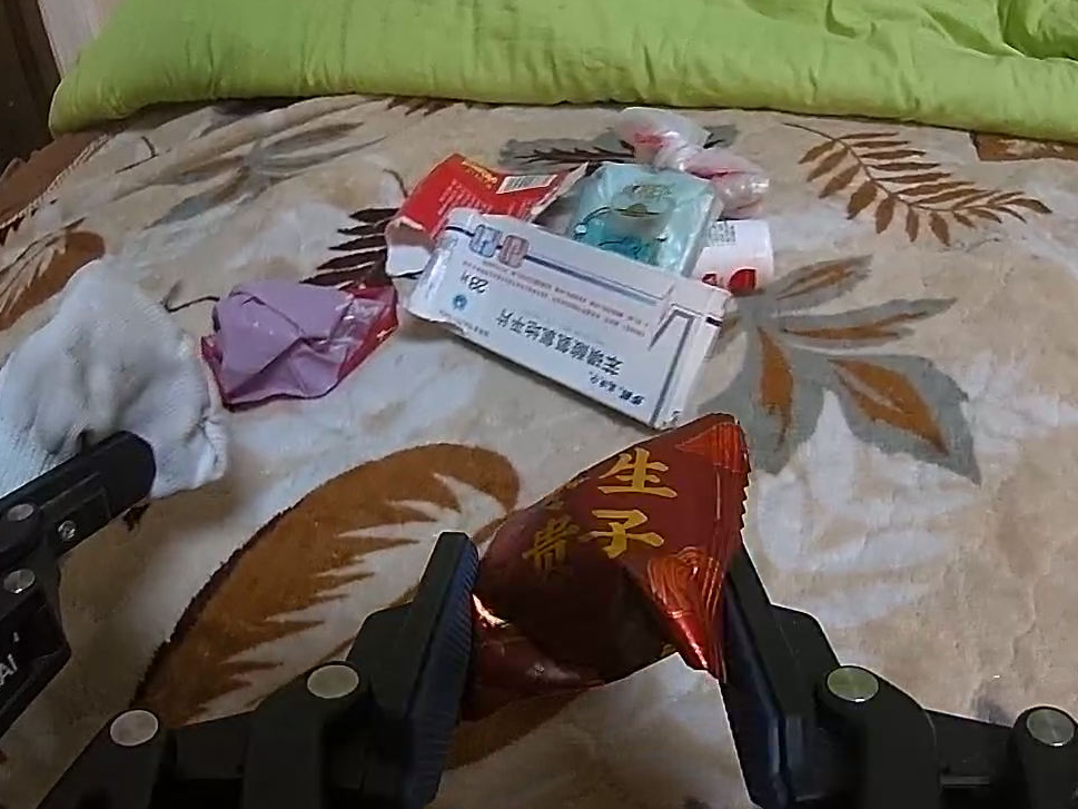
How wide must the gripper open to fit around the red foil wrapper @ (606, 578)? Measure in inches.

Around 1.7 in, I'd say.

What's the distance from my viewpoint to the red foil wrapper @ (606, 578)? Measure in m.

That's 0.095 m.

